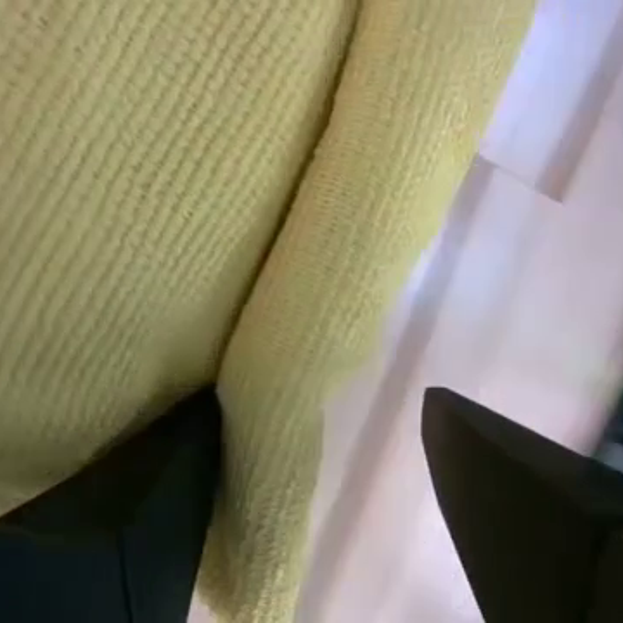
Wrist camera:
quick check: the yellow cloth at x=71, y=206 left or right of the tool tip left
